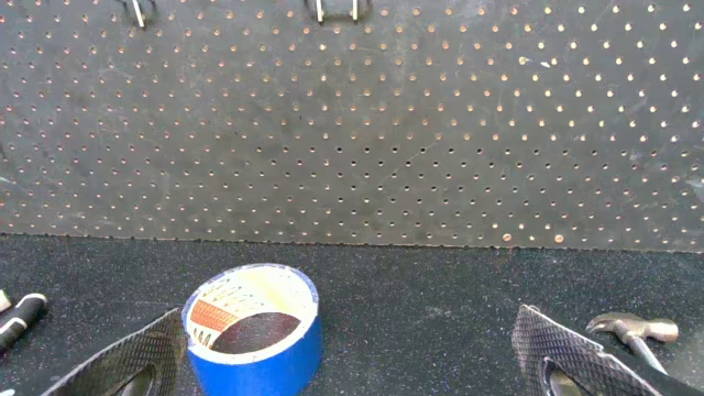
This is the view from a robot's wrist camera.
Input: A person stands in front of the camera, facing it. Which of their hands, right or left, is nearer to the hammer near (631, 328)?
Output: left
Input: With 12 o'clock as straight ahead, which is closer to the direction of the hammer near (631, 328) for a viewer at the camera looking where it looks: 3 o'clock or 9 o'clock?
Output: 3 o'clock
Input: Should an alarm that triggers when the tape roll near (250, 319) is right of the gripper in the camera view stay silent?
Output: yes
